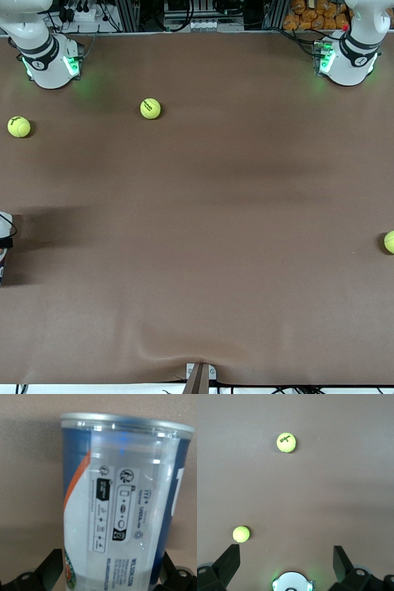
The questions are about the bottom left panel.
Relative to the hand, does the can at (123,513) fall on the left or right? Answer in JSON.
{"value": "right"}

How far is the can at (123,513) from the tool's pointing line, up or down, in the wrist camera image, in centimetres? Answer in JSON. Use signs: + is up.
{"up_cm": 5.9}

